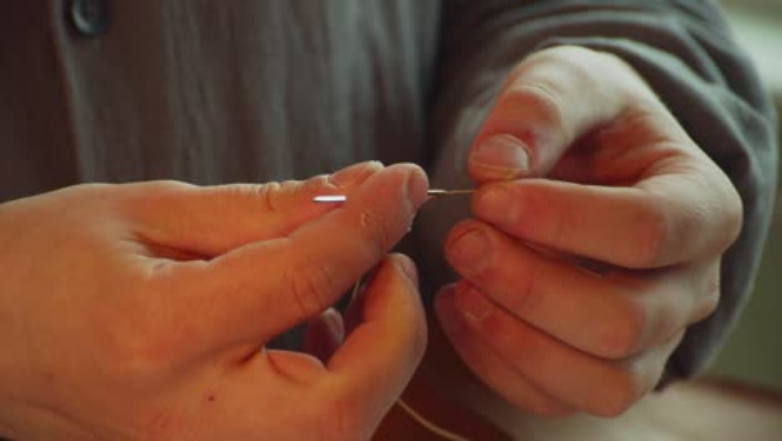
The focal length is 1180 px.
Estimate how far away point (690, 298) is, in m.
0.418
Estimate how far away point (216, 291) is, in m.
0.333
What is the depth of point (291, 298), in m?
0.340
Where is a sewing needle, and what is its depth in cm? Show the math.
Location: (345, 197)
Opposite edges: (313, 199), (473, 191)
Size in pixels = sqrt((473 - 313)**2 + (199 - 191)**2) = 160 px
Physical size ~ 5.0 cm
Distance = focal length * physical size / size in pixels = 1180 * 5.0 / 160 = 36.9 cm
